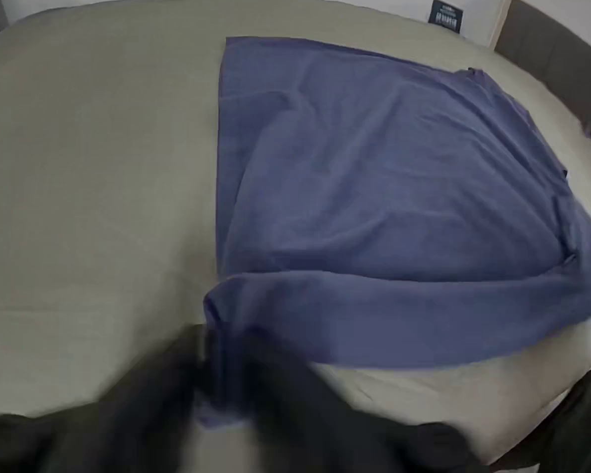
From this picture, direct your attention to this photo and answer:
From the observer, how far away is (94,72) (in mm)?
285

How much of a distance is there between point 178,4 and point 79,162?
2.212 feet

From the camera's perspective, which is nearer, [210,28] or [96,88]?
[96,88]

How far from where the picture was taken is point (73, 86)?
26.0 cm

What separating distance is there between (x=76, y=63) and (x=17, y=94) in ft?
0.372

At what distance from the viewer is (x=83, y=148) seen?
206mm

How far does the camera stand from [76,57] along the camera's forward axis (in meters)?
0.311

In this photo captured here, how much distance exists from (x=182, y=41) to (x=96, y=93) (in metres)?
0.198

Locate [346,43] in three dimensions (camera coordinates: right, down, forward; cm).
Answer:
(12.0, -36.8, 46.8)

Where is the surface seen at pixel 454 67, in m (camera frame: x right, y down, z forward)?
(0.402, -0.375, 0.536)

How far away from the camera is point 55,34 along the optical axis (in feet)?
1.257

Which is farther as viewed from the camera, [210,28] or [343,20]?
[343,20]

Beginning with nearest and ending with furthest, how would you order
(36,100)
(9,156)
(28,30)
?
1. (9,156)
2. (36,100)
3. (28,30)

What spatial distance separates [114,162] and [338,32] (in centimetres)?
54.8

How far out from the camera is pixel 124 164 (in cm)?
20.6

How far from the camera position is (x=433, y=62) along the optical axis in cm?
51.7

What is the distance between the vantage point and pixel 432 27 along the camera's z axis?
84.4 centimetres

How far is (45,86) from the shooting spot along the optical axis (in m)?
0.254

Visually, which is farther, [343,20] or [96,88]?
[343,20]

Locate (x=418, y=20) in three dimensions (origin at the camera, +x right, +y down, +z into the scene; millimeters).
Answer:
(567, -840, 882)

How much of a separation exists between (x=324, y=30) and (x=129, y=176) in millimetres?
534

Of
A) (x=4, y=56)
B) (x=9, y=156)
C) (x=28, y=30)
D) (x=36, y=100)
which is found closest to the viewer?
(x=9, y=156)

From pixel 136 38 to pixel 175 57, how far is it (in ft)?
0.482
